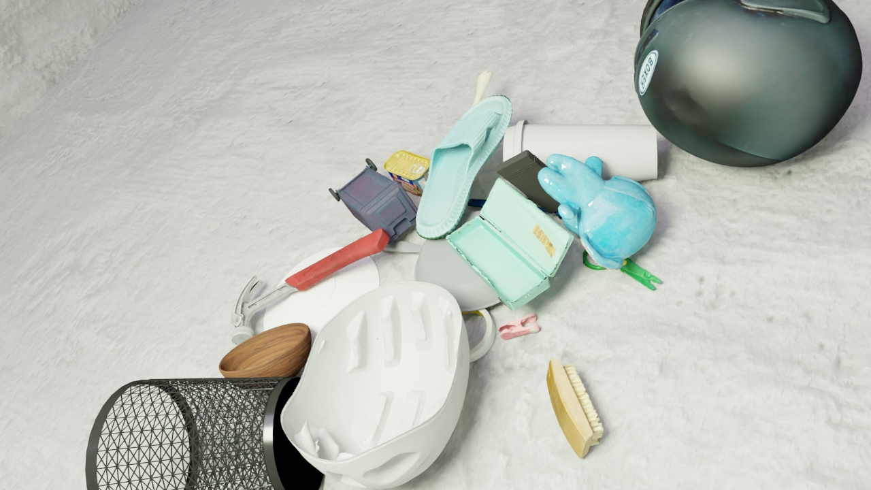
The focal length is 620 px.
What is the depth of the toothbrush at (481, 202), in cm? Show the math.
Edges: (467, 202), (557, 212)
True span across the view ≈ 14.7 cm
Span in pixels = √((557 - 467)² + (212 - 202)²) = 91 px
Distance from the camera = focal length · true span / span in pixels = 620 · 14.7 / 91 = 100.2 cm
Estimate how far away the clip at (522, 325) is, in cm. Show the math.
Edges: (499, 335), (539, 325)
True span across the view ≈ 5.9 cm
Span in pixels = √((539 - 499)² + (335 - 325)²) = 41 px
Distance from the camera = focal length · true span / span in pixels = 620 · 5.9 / 41 = 89.2 cm
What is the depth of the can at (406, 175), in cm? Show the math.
Edges: (383, 165), (427, 179)
True span across the view ≈ 8.4 cm
Span in pixels = √((427 - 383)² + (179 - 165)²) = 46 px
Distance from the camera = focal length · true span / span in pixels = 620 · 8.4 / 46 = 113.2 cm
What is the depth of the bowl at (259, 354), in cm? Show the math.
Edges: (223, 357), (309, 354)
True span across the view ≈ 13.4 cm
Span in pixels = √((309 - 223)² + (357 - 354)²) = 86 px
Distance from the camera = focal length · true span / span in pixels = 620 · 13.4 / 86 = 96.6 cm
